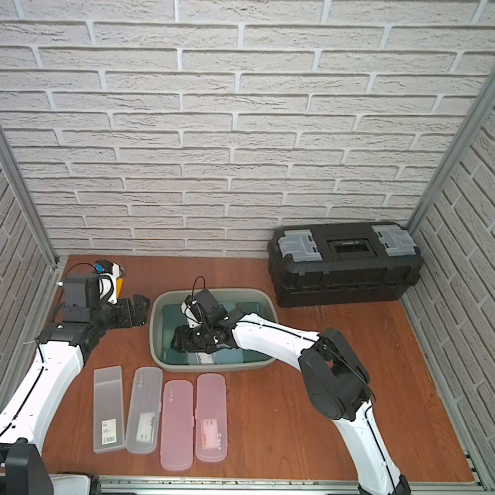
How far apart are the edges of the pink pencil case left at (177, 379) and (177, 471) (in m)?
0.220
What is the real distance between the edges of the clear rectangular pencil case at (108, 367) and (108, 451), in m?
0.210
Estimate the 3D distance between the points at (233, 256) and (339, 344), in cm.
71.5
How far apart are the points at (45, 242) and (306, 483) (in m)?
1.042
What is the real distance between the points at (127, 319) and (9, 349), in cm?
49.3
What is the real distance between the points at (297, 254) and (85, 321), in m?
0.623
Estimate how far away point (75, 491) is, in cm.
61.0
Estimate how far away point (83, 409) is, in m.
0.904
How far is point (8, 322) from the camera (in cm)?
101.0
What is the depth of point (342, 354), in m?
0.590
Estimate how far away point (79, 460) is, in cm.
82.9
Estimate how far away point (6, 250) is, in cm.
99.3
